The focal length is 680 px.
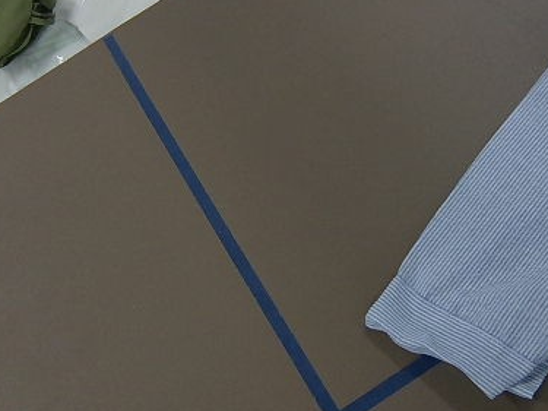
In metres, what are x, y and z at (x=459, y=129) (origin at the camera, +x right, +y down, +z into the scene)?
(0.138, -0.056, 0.501)

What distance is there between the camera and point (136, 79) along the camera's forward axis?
0.59m

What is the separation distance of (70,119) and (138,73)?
70 millimetres

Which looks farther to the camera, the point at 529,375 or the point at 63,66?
the point at 63,66

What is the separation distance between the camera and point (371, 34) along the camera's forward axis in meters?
0.55

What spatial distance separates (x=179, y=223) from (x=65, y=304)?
0.349ft

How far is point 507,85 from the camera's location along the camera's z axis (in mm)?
505

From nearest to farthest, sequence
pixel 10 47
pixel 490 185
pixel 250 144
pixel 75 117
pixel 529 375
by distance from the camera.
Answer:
pixel 529 375 → pixel 490 185 → pixel 250 144 → pixel 75 117 → pixel 10 47

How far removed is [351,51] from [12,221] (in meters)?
0.31

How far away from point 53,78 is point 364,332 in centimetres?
36.4

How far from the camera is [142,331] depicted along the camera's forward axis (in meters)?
0.50

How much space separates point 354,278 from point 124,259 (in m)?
0.18

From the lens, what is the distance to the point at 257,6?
591 mm

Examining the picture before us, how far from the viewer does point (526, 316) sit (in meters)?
0.43

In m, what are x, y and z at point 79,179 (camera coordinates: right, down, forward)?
(-0.161, -0.022, 0.565)

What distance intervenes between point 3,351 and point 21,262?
7.1 centimetres

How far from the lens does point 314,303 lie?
476 millimetres

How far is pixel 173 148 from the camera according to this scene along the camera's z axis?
1.823ft

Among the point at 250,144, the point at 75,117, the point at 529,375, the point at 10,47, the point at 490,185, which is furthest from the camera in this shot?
the point at 10,47

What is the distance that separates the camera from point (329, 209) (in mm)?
501

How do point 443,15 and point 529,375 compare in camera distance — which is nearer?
point 529,375

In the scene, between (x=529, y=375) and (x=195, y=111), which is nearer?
(x=529, y=375)

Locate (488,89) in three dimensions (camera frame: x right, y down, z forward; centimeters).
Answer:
(16.1, -8.7, 50.7)
